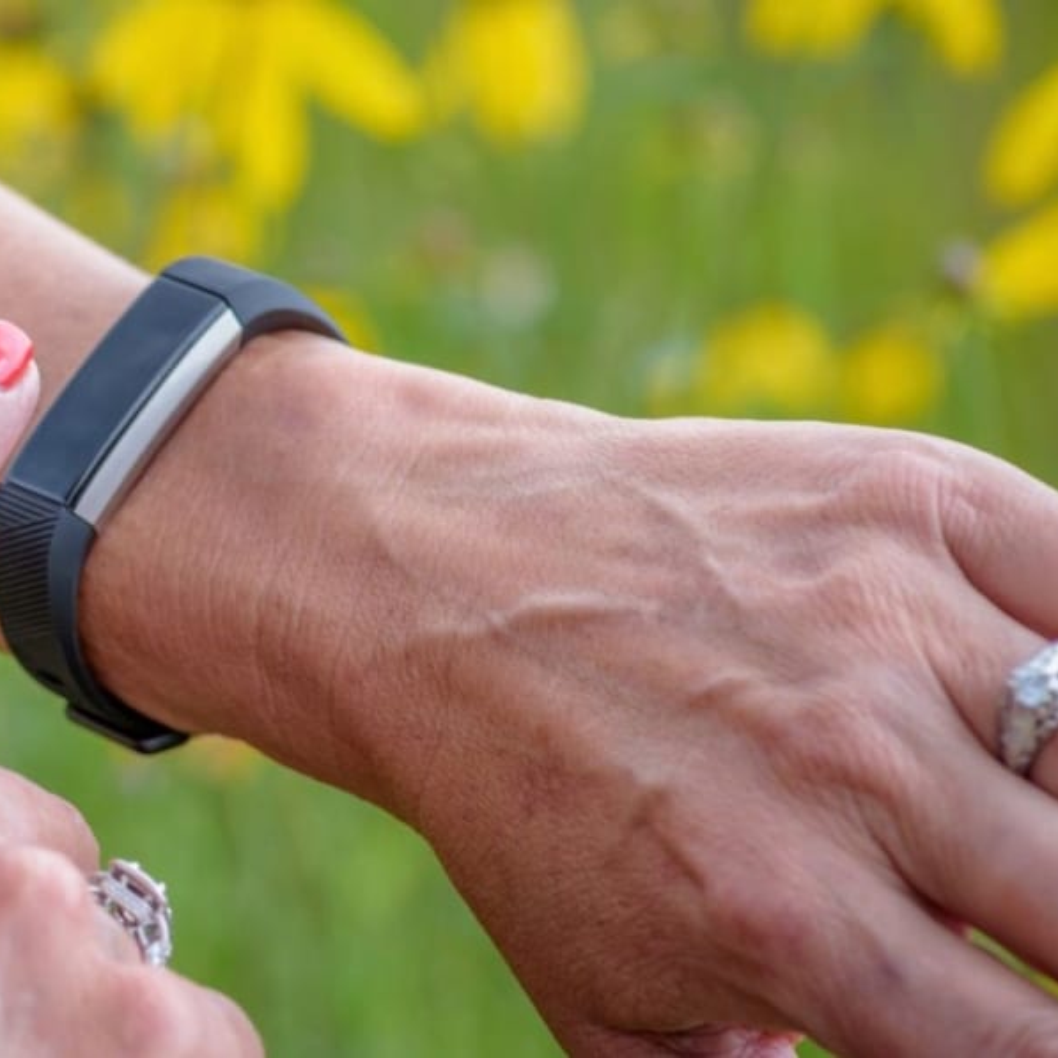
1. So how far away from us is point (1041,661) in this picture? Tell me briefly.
I'd say 15.7 inches.
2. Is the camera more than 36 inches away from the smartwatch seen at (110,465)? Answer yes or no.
no
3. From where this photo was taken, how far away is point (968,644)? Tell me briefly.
15.8 inches from the camera.
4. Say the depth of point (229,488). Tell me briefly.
18.0 inches from the camera.
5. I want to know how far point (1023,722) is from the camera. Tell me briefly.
Roughly 15.5 inches.
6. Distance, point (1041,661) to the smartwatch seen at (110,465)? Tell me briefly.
approx 4.7 inches
